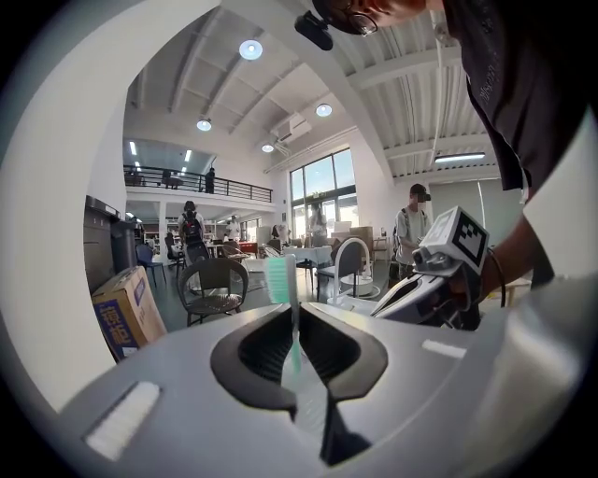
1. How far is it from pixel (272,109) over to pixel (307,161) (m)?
2.77 m
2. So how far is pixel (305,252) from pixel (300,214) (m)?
4.69 m
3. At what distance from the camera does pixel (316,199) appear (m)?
6.18 m
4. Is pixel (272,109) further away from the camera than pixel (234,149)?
No
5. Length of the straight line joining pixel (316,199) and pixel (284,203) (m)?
1.74 m
